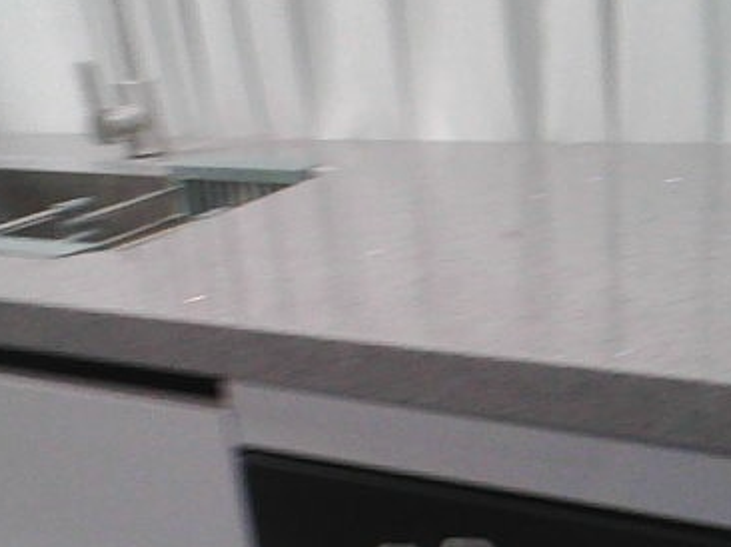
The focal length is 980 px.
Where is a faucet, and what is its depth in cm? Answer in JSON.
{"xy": [128, 122], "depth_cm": 136.3}
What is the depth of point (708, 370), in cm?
51.4
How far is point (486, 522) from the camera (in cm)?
61.4
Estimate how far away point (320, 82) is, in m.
1.294
